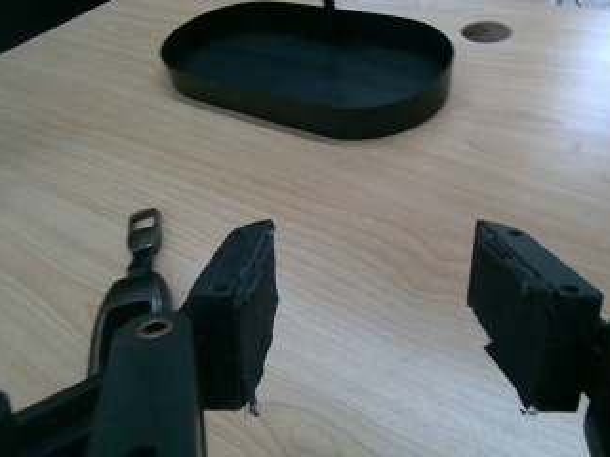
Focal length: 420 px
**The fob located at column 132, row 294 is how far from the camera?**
approx. 23.7cm

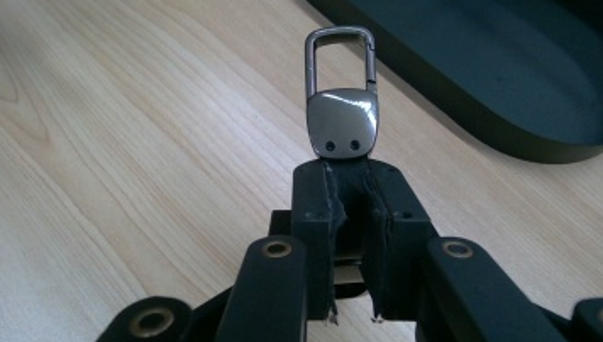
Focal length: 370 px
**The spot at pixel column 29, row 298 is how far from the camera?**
approx. 19.9cm

